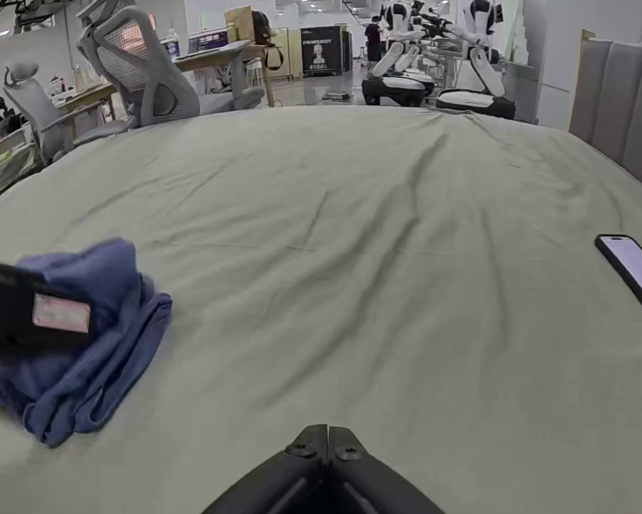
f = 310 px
(1) Would you say the surface at 510,88 is behind the surface at 352,219, depth-wise, from the camera's view?
A: No B: Yes
Solution: B: Yes
(2) Could you tell me how far apart the surface at 299,326 and the surface at 417,328 really are?
A: 4 cm B: 8 cm
Solution: B: 8 cm
(3) Kindly provide the distance between the surface at 510,88 and the surface at 551,388.
A: 593 cm B: 355 cm
Solution: B: 355 cm
